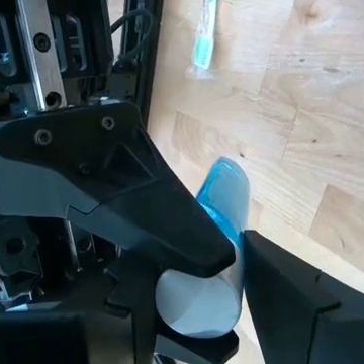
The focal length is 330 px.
How much depth separates the white cap at pixel (x=191, y=302) from the toothbrush at pixel (x=205, y=40) in cm? About 27 cm.
how far the toothbrush at pixel (x=205, y=40) from the white cap at pixel (x=191, y=302)
Measure in cm. ~32 cm
What's the as-the-crow-flies distance from the spot at (x=0, y=268) to the teal-blue tube at pixel (x=222, y=202) in cm? ~9 cm
Which of the spot at (x=302, y=109) and the teal-blue tube at pixel (x=222, y=202) is at the front, depth-wise? The teal-blue tube at pixel (x=222, y=202) is in front.
